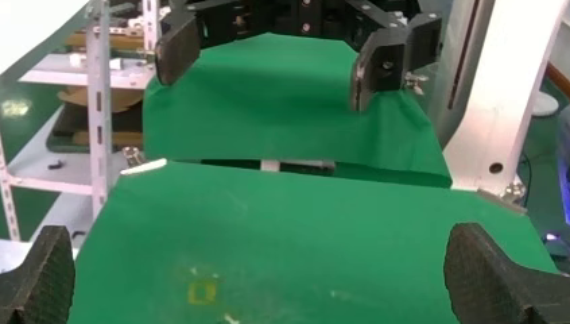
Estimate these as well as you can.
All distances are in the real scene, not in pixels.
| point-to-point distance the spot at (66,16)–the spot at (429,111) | 162.7 cm |
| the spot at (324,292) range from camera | 68.2 cm |
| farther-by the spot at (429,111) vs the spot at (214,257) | 134.5 cm |
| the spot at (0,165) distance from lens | 167.3 cm |
